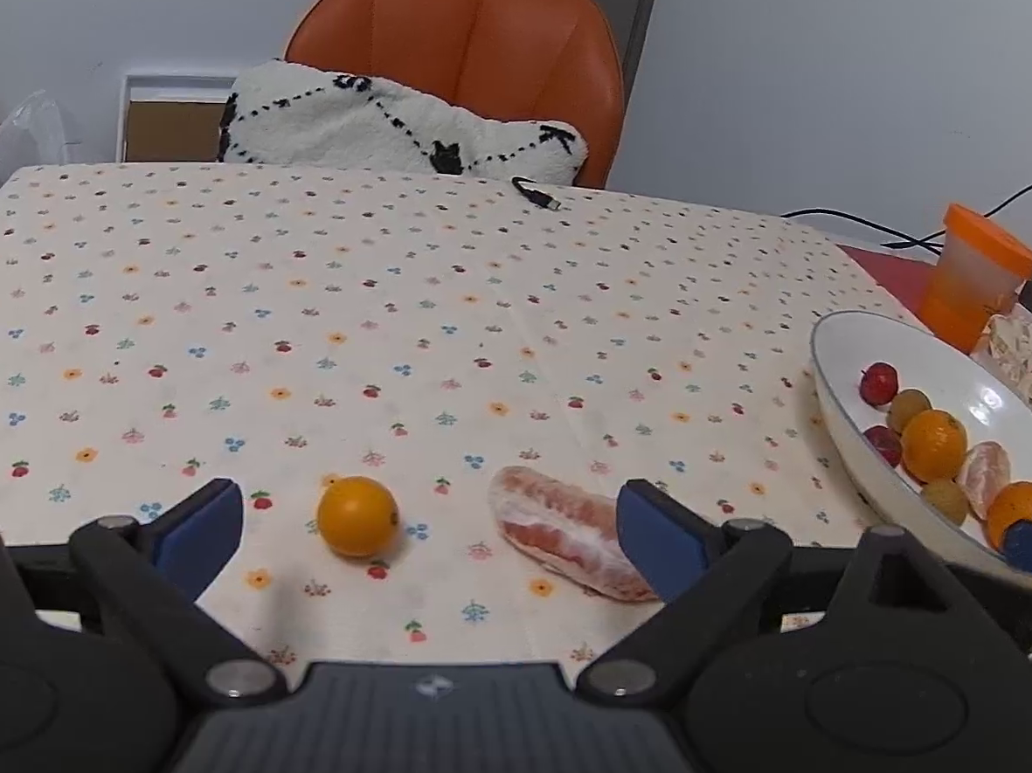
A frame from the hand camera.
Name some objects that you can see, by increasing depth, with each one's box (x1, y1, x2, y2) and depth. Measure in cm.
orange fruit: [316, 476, 398, 558], 18.6 cm
sausage: [488, 466, 656, 602], 19.7 cm
brown round fruit: [920, 480, 970, 526], 21.9 cm
orange fruit: [901, 409, 967, 484], 24.4 cm
red fruit: [863, 425, 902, 467], 24.7 cm
brown round fruit: [887, 389, 932, 434], 27.9 cm
red fruit: [859, 362, 899, 408], 30.0 cm
black and white blanket: [220, 60, 587, 185], 76.6 cm

